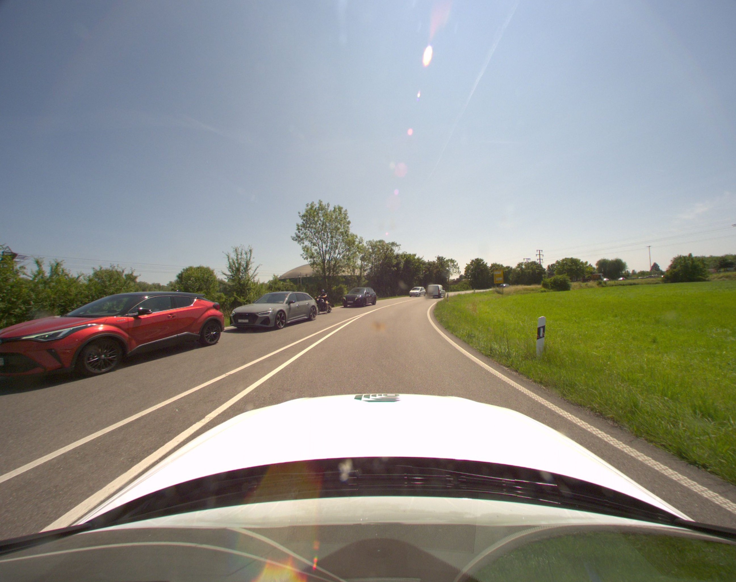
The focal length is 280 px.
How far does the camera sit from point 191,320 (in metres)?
7.14

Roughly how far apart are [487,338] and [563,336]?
185 inches

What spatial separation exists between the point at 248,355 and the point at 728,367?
10.6 metres

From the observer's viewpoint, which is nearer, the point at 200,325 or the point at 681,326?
the point at 200,325

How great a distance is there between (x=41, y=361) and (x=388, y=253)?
39.4m

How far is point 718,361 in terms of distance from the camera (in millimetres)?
6404

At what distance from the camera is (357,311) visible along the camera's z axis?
18.2m

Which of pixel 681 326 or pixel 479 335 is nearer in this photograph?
pixel 479 335

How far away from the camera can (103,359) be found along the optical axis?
526 centimetres

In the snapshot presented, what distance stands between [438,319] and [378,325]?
3215 millimetres

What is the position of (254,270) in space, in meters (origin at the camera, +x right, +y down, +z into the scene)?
(-8.08, -1.30, 18.73)

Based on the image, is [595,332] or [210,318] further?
[595,332]

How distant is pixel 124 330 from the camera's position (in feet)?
18.3

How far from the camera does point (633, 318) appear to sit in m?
14.5

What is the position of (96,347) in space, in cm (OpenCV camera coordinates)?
(-519, 108, 517)

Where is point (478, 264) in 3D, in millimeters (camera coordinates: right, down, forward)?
(29280, -6911, 76384)

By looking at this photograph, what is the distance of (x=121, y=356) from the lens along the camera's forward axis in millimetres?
5577

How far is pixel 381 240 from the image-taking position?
1747 inches

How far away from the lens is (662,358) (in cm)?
683

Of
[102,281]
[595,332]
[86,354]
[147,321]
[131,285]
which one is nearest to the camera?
[86,354]

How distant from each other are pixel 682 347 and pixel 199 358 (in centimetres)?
1289

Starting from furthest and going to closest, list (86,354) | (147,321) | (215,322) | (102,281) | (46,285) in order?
(102,281)
(46,285)
(215,322)
(147,321)
(86,354)

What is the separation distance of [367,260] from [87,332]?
31.5 meters
